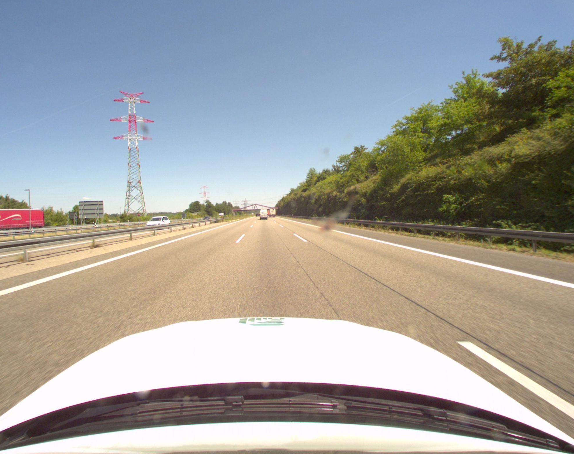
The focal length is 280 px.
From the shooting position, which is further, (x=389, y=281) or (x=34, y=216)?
(x=34, y=216)

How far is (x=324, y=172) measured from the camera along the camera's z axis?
7901 centimetres

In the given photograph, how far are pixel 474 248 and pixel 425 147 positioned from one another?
20.0m

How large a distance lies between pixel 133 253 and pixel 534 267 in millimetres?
12839

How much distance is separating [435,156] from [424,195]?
8.47 meters

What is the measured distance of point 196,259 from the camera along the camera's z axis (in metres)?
9.50

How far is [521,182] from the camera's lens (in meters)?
15.0

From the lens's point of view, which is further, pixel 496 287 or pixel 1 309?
pixel 496 287

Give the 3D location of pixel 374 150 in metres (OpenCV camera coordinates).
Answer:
(13.63, -11.96, 45.66)

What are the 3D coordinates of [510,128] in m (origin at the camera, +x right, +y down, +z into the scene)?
(15.00, -6.65, 20.45)

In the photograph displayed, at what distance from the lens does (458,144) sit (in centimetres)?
2317

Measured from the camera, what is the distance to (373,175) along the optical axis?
154 ft

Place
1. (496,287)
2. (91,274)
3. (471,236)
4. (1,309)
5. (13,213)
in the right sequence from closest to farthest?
(1,309) < (496,287) < (91,274) < (471,236) < (13,213)

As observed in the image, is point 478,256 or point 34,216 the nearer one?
point 478,256

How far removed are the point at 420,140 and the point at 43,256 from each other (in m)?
30.6

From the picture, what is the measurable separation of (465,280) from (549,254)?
5.80 metres

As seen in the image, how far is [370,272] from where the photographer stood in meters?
7.48

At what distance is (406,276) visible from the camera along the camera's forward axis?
23.0ft

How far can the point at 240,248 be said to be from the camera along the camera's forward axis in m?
12.4

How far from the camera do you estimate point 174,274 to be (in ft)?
23.3

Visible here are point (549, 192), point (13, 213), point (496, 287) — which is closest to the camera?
point (496, 287)

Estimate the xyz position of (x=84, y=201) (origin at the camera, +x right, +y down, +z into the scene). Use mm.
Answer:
(-34266, -4165, 43767)

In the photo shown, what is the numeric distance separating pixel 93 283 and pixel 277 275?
4233 millimetres
